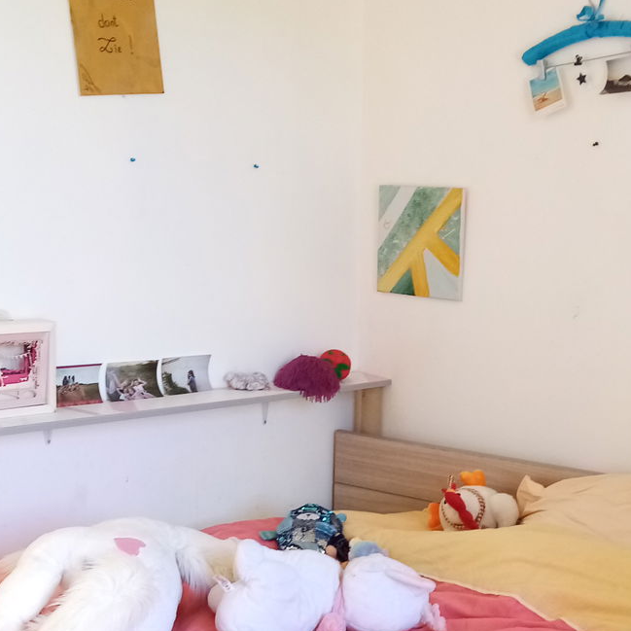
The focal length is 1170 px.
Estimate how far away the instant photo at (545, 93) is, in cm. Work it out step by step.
Endpoints: (547, 67), (547, 113)
Physical size ≈ 11.3 cm
Apparent size = 113 − 67 = 46 px
Distance from the camera = focal length × physical size ÷ apparent size = 1170 × 11.3 ÷ 46 = 287.4 cm
